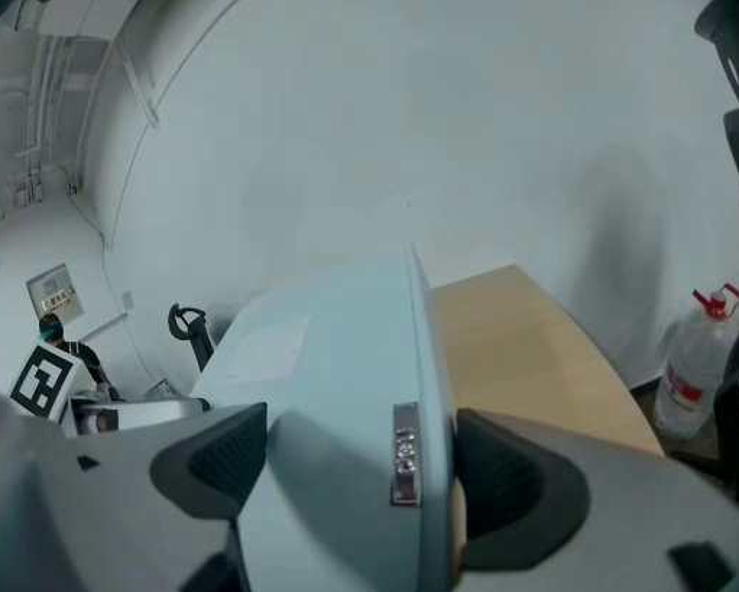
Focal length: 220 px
Measured from the camera, the surface at (272, 235) is 73 cm away.
Comparing the surface at (381, 142) and the surface at (496, 326), the more distant object is the surface at (381, 142).
The camera sees the surface at (355, 142) at a depth of 54 cm.
The camera is separated from the surface at (265, 388) by 12 cm.
